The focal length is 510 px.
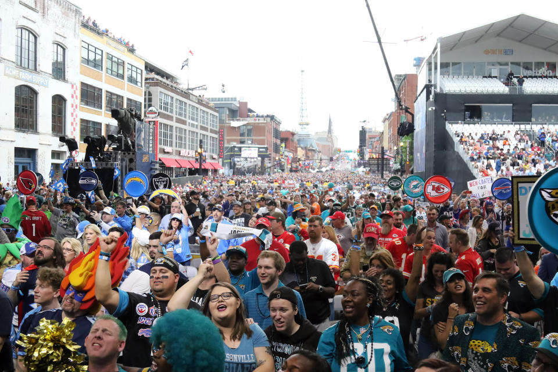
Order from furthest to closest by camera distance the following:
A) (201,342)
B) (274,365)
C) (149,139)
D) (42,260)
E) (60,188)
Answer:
(149,139) > (60,188) > (42,260) > (274,365) > (201,342)

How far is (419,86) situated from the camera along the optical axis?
1914 inches

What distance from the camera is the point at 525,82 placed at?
42031 mm

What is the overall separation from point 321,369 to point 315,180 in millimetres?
61617

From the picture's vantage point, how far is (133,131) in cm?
1719

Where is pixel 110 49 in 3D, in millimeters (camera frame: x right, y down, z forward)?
(-14064, -11353, 42719)

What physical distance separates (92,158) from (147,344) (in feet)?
42.0

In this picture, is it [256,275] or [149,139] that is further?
[149,139]

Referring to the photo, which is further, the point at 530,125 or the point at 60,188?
the point at 530,125

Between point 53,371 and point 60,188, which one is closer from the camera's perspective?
point 53,371

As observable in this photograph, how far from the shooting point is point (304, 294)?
5.46 meters

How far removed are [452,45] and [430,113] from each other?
6.98 m

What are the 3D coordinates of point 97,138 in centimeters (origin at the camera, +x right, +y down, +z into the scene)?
(-595, -157, 1680)

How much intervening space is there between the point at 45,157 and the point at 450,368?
111 ft

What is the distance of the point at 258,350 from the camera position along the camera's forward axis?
369cm

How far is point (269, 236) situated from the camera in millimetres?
6367

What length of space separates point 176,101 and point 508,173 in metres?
43.5

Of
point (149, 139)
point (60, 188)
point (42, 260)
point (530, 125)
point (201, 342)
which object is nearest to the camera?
point (201, 342)

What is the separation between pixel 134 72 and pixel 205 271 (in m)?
47.2

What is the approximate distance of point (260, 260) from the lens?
5.02 metres

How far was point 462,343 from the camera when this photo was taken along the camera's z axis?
3746 mm

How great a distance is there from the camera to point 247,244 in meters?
6.79

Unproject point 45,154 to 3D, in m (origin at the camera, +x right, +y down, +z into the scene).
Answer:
(-14.88, -1.98, 32.62)
